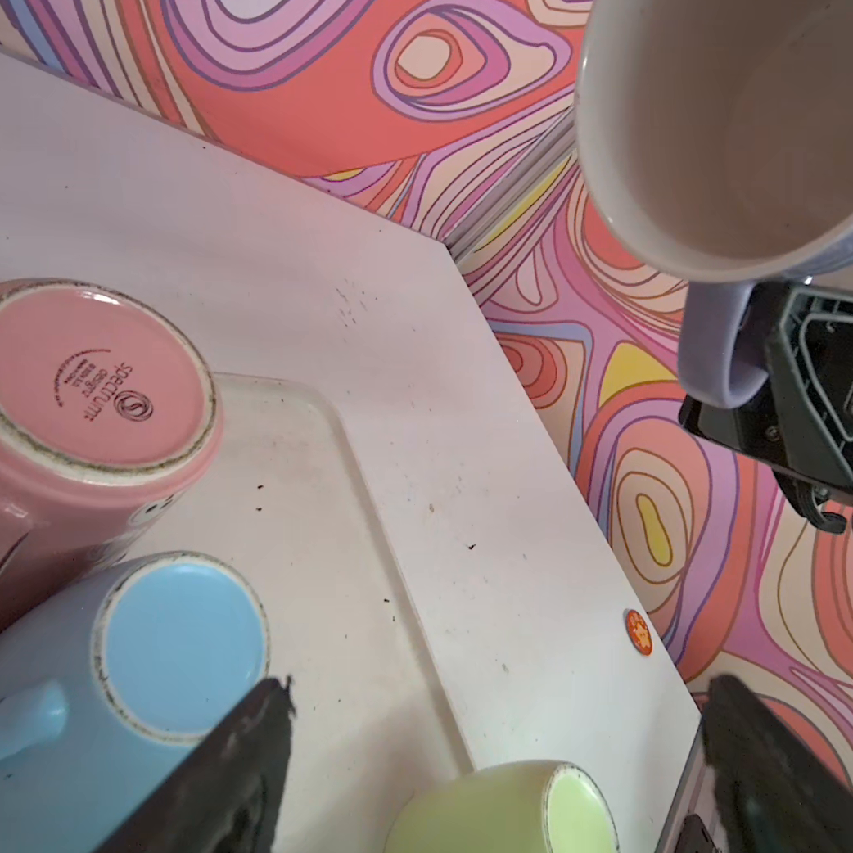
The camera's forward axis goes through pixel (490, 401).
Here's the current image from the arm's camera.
Work out the vector from the gripper's fingertips to the pale green mug, giving x, y, z in mm along the camera axes x right, y down, z forward.
(7, 136, 160)
